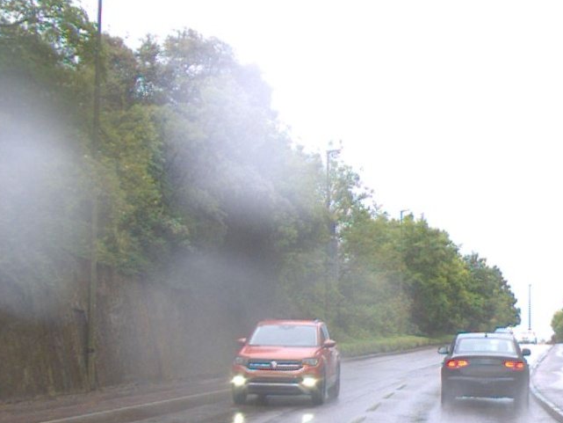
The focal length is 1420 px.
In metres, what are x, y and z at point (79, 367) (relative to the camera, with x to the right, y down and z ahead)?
(-3.82, 2.85, 27.87)

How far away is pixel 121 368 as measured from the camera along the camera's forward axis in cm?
3032

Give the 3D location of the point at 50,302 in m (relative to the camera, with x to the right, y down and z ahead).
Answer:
(-4.25, 1.65, 27.30)

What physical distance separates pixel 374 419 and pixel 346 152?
44378mm

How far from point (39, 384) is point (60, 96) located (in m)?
5.76

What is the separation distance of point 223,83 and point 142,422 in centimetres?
1630

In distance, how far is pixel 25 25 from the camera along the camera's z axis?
95.9 feet

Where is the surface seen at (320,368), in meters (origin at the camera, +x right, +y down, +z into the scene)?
(0.75, 2.93, 27.83)

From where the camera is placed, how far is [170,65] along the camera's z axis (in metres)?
38.7

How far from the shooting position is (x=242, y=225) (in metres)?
38.4

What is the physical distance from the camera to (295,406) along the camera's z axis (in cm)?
2702

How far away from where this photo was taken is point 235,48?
37.9m

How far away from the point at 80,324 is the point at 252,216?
1016 centimetres

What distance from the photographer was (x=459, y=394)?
26792 mm

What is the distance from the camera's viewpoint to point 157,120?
34490mm

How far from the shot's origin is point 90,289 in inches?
1165

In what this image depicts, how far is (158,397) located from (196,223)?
24.6 ft
